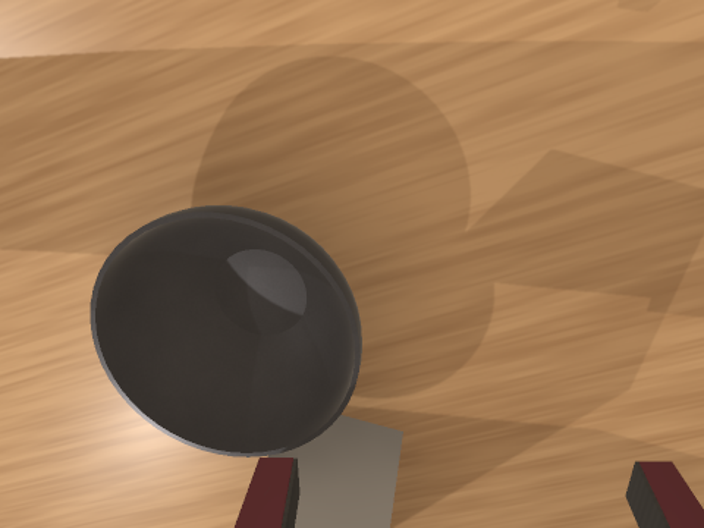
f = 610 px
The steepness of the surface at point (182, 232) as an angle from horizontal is 55 degrees.
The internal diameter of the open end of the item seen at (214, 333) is 8.4 cm.
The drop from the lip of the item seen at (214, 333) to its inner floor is 3.9 cm.
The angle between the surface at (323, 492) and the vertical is 0 degrees.
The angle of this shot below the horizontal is 66 degrees.
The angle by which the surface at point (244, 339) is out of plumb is 55 degrees.
